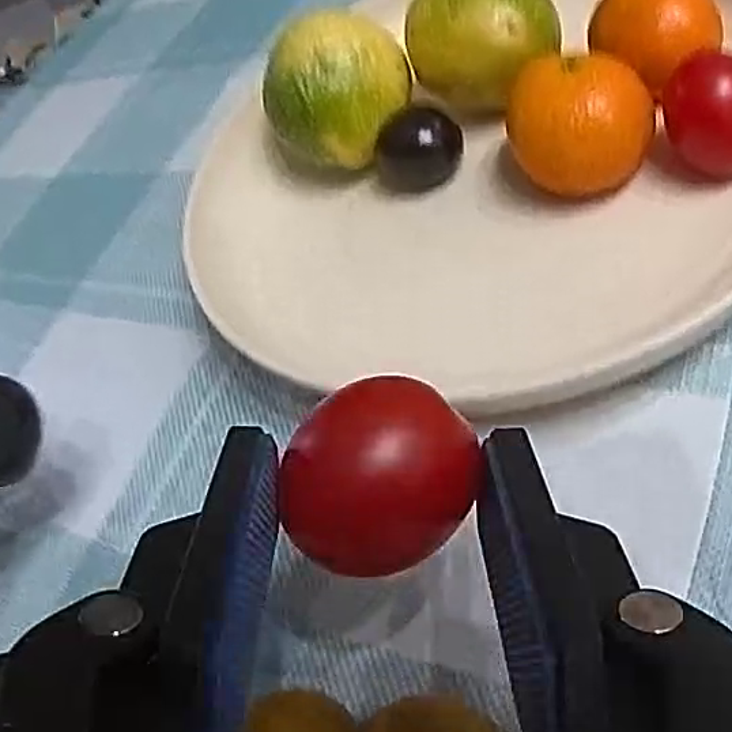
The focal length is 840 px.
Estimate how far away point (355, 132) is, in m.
0.249
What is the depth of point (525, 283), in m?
0.211
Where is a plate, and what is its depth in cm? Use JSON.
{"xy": [404, 295], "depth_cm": 22.5}
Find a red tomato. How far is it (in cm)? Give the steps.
Position in the image: (380, 475)
Opposite edges: (303, 553), (449, 406)
Size in pixels = √((449 − 303)² + (553 − 406)²) = 207 px
True size ≈ 3.0 cm
Distance = focal length × true size ÷ size in pixels = 840 × 3.0 ÷ 207 = 12.2 cm
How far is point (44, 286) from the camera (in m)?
0.306
